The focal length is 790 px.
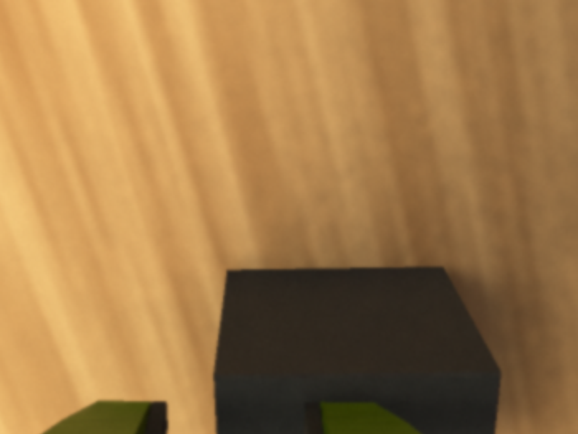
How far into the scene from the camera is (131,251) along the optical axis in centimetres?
12.5

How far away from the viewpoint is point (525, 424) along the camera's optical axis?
5.39 inches

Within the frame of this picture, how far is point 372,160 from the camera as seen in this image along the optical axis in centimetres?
12.1

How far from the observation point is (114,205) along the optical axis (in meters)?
0.122

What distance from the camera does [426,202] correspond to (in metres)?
0.124

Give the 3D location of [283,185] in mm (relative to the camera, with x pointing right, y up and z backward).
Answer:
(-1, 5, -122)

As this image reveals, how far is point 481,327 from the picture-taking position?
131 millimetres

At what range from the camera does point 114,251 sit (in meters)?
0.125

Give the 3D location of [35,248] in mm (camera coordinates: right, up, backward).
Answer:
(-41, -5, -124)

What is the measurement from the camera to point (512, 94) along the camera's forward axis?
119 millimetres
